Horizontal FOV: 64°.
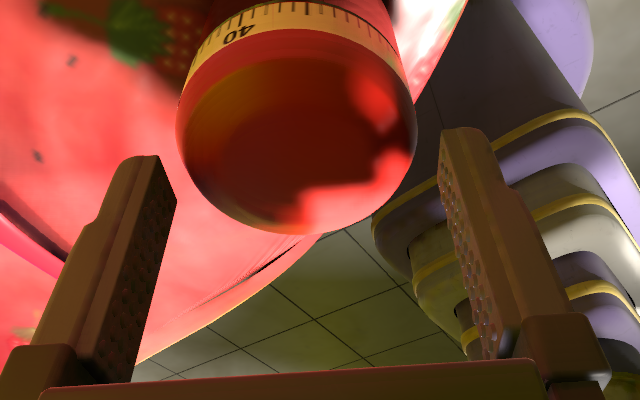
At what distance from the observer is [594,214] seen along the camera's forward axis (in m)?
0.43

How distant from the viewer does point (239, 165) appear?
123 mm

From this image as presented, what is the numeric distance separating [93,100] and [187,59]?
39 millimetres

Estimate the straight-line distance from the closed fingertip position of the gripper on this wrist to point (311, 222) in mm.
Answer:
17

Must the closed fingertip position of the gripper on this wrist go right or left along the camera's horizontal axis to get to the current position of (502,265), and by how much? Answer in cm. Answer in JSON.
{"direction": "right", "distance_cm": 3.8}

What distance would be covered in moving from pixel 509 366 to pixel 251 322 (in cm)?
157.9

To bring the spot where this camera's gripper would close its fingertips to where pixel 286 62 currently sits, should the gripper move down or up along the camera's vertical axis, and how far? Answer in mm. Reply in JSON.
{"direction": "up", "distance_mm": 21}

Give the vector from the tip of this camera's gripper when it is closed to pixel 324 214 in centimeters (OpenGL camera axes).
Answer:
(0.6, -1.2, -0.5)

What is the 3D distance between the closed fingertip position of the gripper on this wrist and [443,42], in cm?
7.4

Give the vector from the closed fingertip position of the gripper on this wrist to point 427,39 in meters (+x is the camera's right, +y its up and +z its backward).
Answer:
(0.040, 0.044, -0.037)

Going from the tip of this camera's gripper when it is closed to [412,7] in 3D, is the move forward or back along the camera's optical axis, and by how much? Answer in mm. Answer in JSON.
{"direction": "forward", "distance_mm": 30}

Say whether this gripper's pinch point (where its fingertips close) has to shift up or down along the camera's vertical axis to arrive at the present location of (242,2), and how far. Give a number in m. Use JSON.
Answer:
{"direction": "up", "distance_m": 0.042}

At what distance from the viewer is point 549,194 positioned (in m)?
0.46

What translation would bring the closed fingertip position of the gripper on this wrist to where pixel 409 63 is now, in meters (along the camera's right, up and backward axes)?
(0.035, 0.038, -0.043)

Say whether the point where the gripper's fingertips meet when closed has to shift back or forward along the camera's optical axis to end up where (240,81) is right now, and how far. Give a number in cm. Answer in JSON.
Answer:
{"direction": "back", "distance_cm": 2.0}

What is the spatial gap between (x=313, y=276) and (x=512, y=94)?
3.229ft

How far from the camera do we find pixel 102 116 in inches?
7.32

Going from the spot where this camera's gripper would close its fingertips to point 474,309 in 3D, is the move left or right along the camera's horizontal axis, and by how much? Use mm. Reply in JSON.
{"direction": "right", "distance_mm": 36}

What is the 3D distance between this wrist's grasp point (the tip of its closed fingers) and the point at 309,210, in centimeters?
1.2

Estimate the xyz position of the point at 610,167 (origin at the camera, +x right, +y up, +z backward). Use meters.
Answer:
(0.275, 0.031, -0.481)
